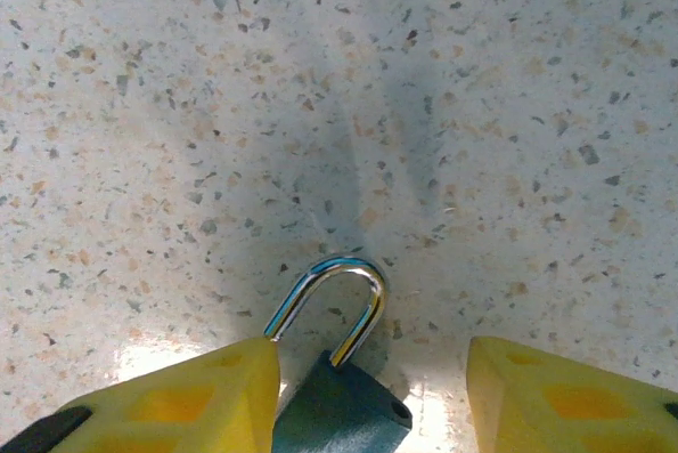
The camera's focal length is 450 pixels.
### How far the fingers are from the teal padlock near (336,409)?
1.2 centimeters

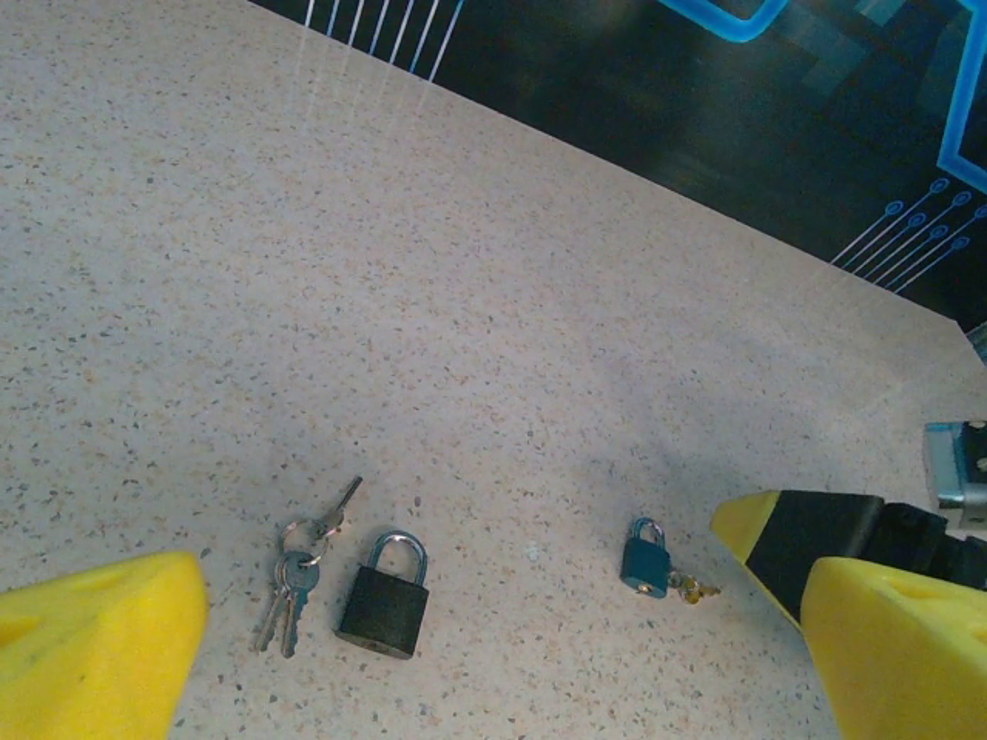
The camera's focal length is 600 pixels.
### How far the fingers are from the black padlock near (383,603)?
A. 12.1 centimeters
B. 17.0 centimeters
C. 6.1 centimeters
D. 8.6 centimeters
B

